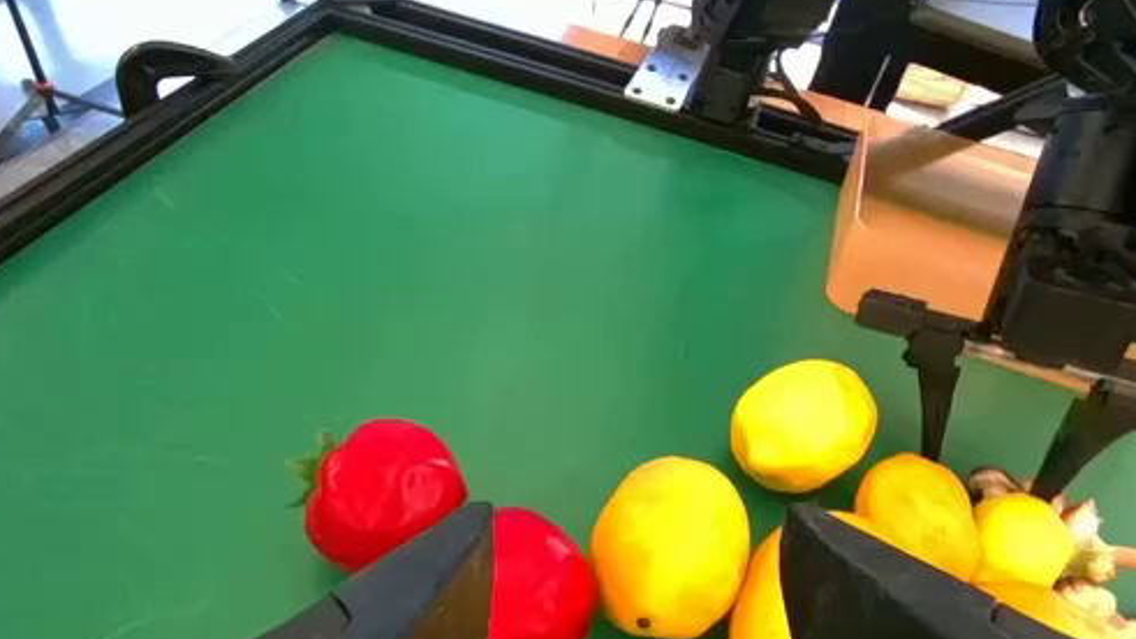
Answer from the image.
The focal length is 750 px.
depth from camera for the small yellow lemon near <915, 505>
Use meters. 0.348
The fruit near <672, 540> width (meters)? 0.063
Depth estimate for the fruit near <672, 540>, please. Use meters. 0.296
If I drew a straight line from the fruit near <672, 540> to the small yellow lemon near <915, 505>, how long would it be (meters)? 0.132
